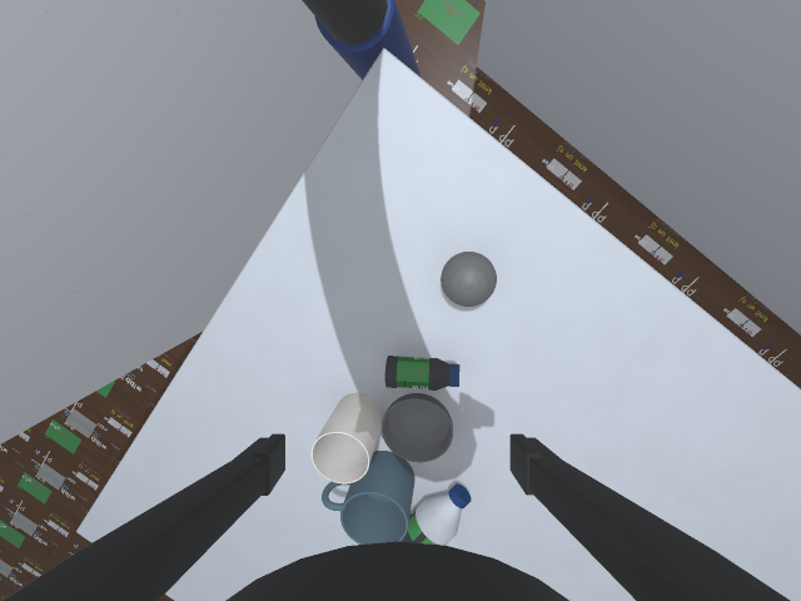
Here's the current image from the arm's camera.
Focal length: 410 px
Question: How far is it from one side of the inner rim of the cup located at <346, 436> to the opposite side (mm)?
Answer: 70 mm.

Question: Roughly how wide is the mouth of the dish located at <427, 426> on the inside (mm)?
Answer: 95 mm.

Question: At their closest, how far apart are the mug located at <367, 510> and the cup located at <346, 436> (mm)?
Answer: 28 mm.

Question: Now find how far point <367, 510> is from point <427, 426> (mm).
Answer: 159 mm.

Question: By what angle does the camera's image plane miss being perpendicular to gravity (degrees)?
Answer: 17°.

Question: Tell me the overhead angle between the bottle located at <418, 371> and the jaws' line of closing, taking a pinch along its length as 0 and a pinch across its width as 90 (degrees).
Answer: 0°.

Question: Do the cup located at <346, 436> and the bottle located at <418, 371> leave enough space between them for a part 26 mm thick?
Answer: Yes.

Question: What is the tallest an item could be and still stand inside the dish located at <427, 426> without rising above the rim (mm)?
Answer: 23 mm.

